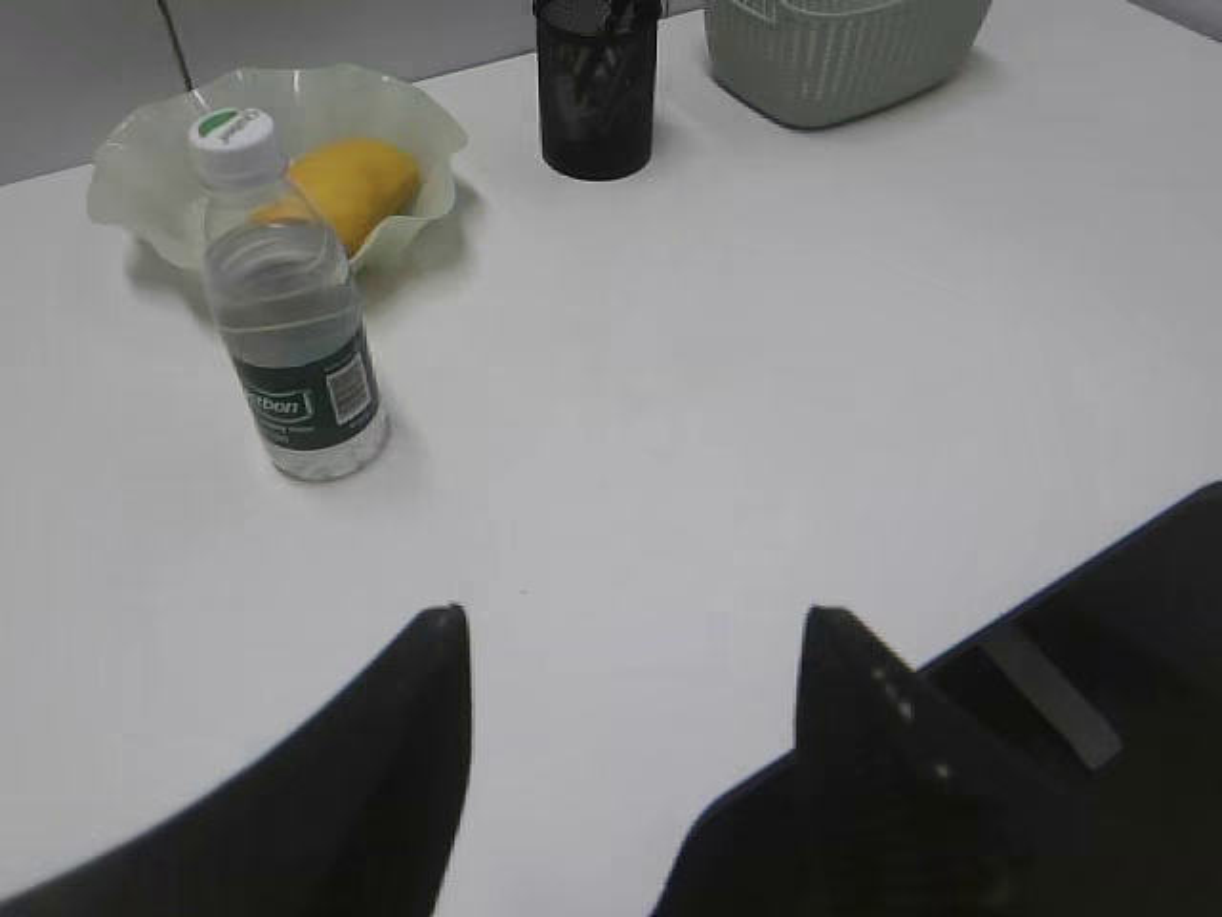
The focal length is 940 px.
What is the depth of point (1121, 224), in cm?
60.7
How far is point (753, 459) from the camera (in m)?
0.47
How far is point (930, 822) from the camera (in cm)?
7.4
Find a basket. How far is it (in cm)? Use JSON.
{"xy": [841, 58], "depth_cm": 64.0}
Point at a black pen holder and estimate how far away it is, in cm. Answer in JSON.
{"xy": [596, 92], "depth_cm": 58.9}
